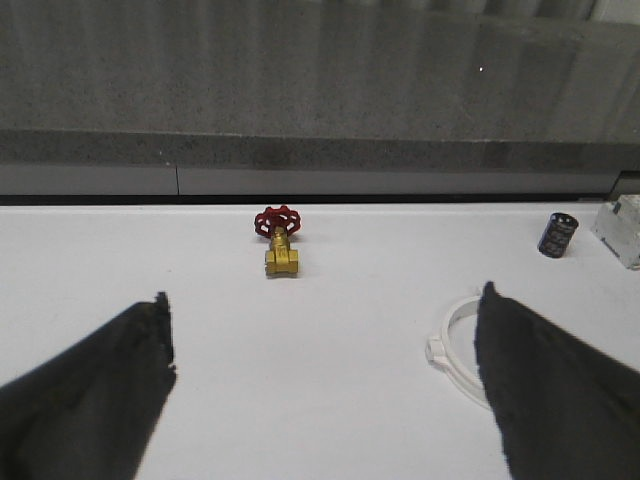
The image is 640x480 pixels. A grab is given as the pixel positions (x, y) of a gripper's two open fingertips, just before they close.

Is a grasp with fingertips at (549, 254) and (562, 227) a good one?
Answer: Yes

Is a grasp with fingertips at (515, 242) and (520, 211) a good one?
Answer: No

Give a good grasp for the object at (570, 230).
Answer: [[523, 229], [588, 251]]

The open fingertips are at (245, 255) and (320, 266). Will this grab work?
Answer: Yes

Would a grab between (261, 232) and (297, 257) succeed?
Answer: No

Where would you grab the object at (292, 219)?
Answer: [[250, 257], [311, 228]]

